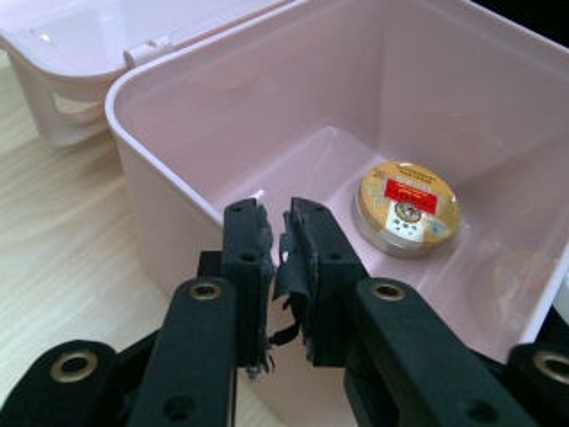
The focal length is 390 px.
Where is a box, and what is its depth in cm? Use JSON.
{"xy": [345, 84], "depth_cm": 29.2}
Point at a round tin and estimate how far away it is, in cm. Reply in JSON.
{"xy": [406, 207], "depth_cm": 26.1}
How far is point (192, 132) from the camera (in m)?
0.203
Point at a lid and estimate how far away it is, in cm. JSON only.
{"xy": [73, 36], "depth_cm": 23.0}
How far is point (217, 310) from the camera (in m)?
0.067
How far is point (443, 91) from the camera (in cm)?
25.6
